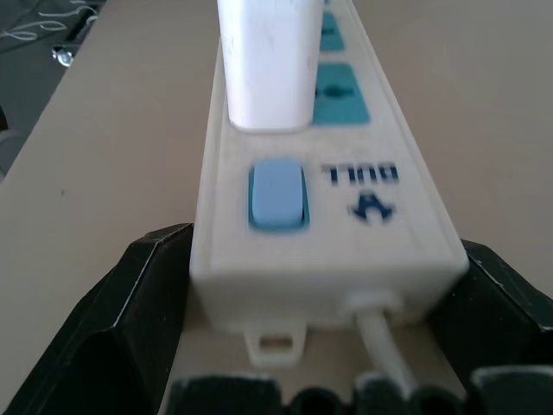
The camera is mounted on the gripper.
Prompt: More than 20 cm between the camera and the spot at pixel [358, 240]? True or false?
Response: false

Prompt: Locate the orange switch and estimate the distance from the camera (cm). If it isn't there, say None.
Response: None

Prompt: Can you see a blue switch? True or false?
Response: true

